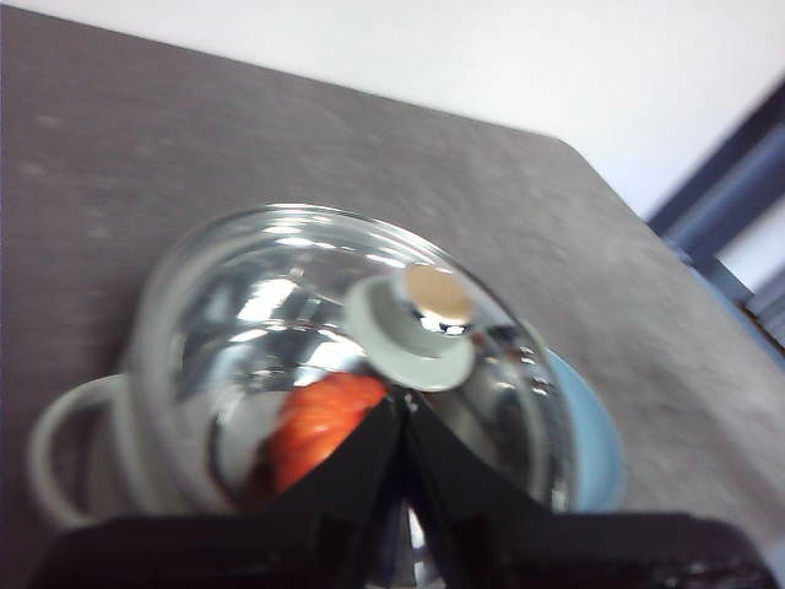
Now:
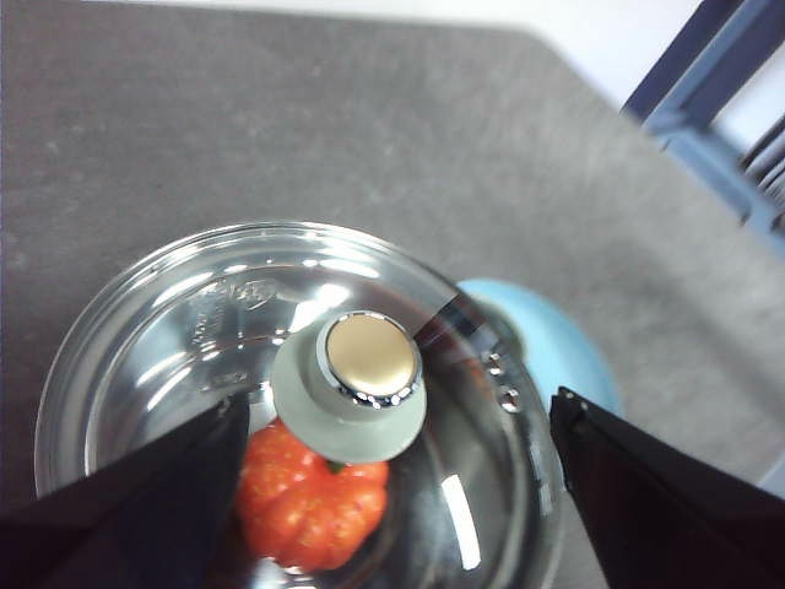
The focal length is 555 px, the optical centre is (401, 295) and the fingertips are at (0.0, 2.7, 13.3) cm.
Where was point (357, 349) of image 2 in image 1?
[427, 291]
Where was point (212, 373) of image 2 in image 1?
[269, 347]
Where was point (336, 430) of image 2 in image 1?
[402, 357]
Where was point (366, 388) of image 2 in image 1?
[434, 317]
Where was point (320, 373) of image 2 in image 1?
[396, 304]
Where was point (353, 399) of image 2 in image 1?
[423, 324]
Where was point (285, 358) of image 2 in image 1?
[358, 301]
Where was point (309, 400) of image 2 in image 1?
[378, 332]
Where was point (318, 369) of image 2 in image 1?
[394, 300]
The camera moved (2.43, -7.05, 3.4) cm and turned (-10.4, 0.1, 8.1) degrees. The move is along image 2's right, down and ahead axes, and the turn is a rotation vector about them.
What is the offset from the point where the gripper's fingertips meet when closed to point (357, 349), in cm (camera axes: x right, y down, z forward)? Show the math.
Match in image 1: (427, 291)
Lens distortion: small
Corrected for the turn = (427, 291) rotated by (10.4, -0.1, -8.1) degrees = (418, 186)
Shift in y = 186 - 349 = -163 px
Pixels from centre = 186 - 295 = -109 px
Depth = (focal length * move down - pixels from centre * move ahead) / shift = (555 * (-7.05) - (-109) * 3.4) / (-163) = (-3912.75 - (-370.6)) / (-163) = -3542.15 / (-163) = 21.7 cm
Right of the camera = (x - centre x) * depth / focal length = (357 - 401) * 21.7 / 555 = -1.7 cm
Down from the camera = (y - centre y) * depth / focal length = (349 - 295) * 21.7 / 555 = 2.1 cm
From the fingertips = (right, down, depth) - fingertips = (-1.7, 2.1, 21.7) - (0.0, 2.7, 13.3) = (-1.7, -0.6, 8.4) cm
Between the fingers? no
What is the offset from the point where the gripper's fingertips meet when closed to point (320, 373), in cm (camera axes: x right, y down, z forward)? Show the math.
Match in image 1: (396, 304)
Lens distortion: small
Corrected for the turn = (396, 304) rotated by (10.4, -0.1, -8.1) degrees = (389, 203)
Shift in y = 203 - 373 = -170 px
Pixels from centre = 203 - 295 = -92 px
Depth = (focal length * move down - pixels from centre * move ahead) / shift = (555 * (-7.05) - (-92) * 3.4) / (-170) = (-3912.75 - (-312.8)) / (-170) = -3599.95 / (-170) = 21.2 cm
Right of the camera = (x - centre x) * depth / focal length = (320 - 401) * 21.2 / 555 = -3.1 cm
Down from the camera = (y - centre y) * depth / focal length = (373 - 295) * 21.2 / 555 = 3.0 cm
From the fingertips = (right, down, depth) - fingertips = (-3.1, 3.0, 21.2) - (0.0, 2.7, 13.3) = (-3.1, 0.3, 7.9) cm
Between the fingers? no
